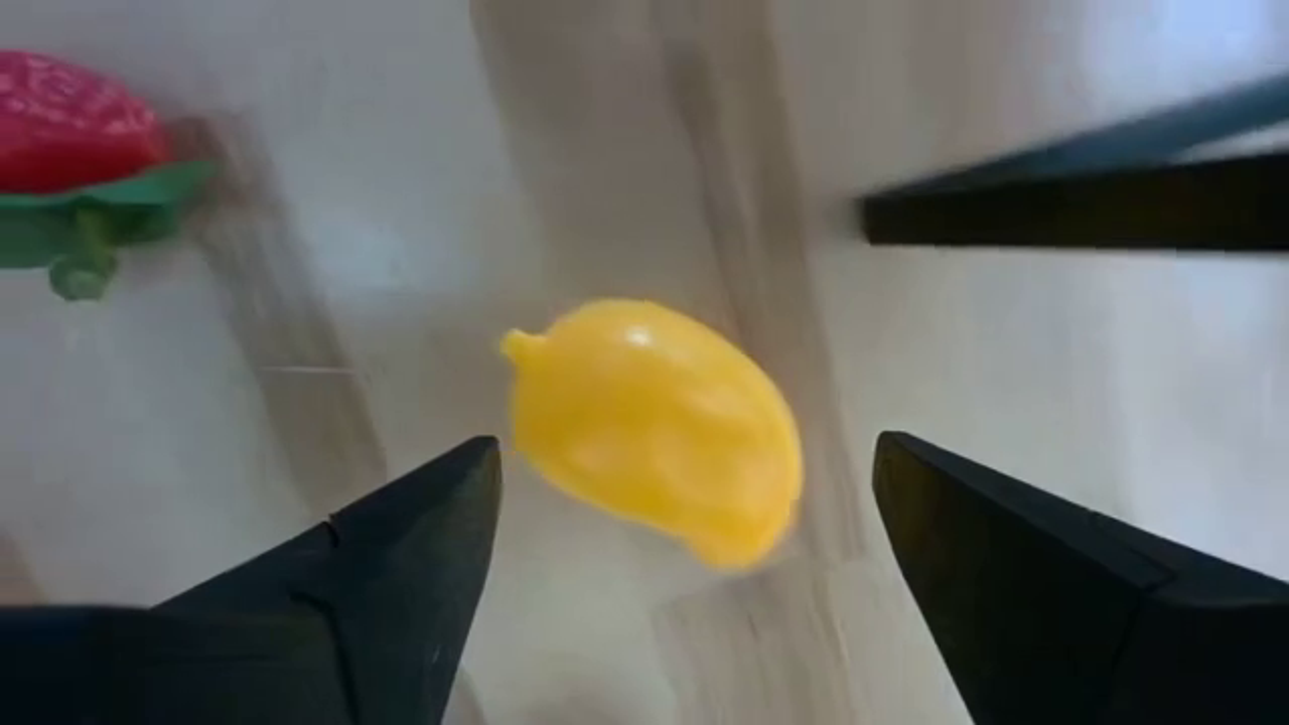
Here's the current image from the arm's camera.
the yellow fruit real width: 3.9 cm
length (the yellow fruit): 6.5 cm
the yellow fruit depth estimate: 11.8 cm
